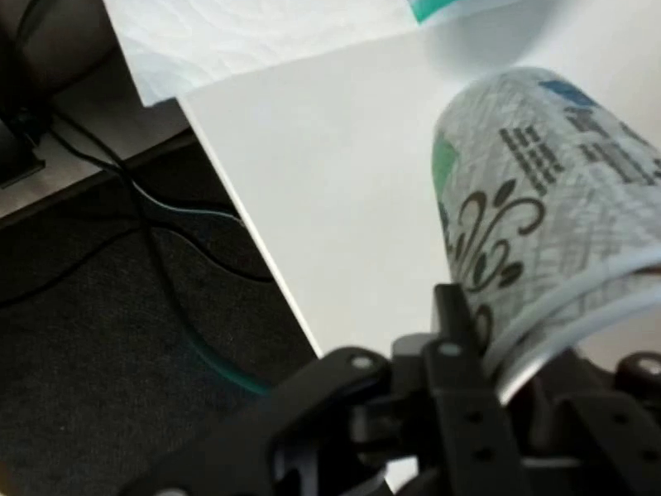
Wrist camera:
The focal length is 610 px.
### Guess how far the spot at (628, 56) is from the lens.
280 millimetres

### Depth of the table @ (334, 202) minus depth of the tilted cup @ (566, 185)?
125 millimetres

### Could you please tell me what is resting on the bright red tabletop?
The tabletop is actually white rather than red, and a textured sheet is resting on it.

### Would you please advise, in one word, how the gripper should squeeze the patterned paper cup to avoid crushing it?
Gently

### Depth to the spot at (42, 39), please.
1000 millimetres

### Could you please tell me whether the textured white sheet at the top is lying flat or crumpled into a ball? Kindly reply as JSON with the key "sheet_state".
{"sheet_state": "flat"}

